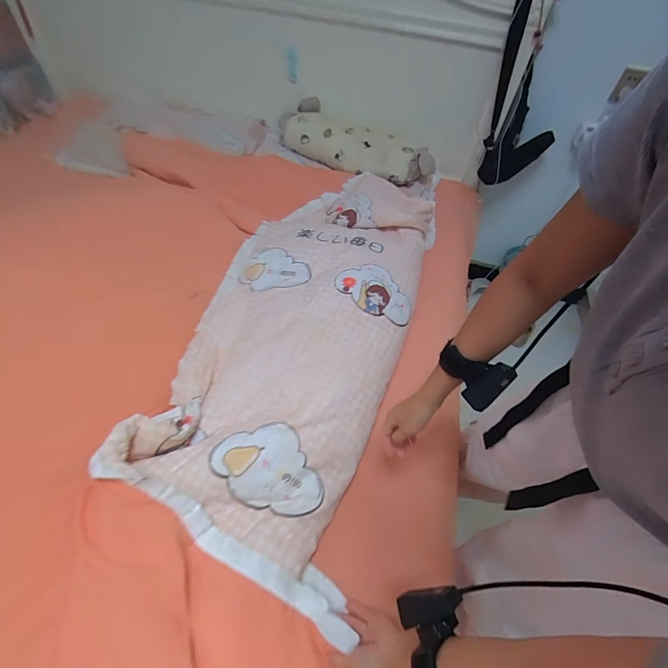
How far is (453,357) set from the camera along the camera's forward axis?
50.1cm

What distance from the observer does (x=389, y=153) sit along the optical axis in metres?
1.280

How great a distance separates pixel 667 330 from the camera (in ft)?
0.690

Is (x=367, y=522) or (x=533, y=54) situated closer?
(x=367, y=522)

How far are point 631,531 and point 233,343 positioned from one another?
76.3 centimetres

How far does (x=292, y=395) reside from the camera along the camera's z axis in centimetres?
72.7

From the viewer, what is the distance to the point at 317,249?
40.20 inches

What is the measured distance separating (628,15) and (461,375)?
119.3 centimetres

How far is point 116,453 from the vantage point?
1.996 ft

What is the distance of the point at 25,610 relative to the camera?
480mm

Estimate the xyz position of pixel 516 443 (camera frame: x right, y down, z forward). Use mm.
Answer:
(298, 179, 595)

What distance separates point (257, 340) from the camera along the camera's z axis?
84.6cm

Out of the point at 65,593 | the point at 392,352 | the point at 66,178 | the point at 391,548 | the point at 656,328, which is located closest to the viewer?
the point at 656,328

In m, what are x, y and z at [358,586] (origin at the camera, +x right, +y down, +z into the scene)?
(0.042, 0.428, 0.616)

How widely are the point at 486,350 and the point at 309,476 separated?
0.391 meters

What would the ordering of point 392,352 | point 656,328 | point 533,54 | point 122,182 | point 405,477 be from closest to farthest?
point 656,328
point 405,477
point 392,352
point 533,54
point 122,182

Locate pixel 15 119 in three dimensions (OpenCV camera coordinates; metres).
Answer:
(-1.412, -0.948, 1.609)

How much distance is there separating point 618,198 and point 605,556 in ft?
1.182

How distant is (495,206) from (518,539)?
1184 mm

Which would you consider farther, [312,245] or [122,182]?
[122,182]

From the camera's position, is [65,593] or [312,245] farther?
[312,245]

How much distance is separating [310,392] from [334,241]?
493mm

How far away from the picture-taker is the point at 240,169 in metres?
1.346
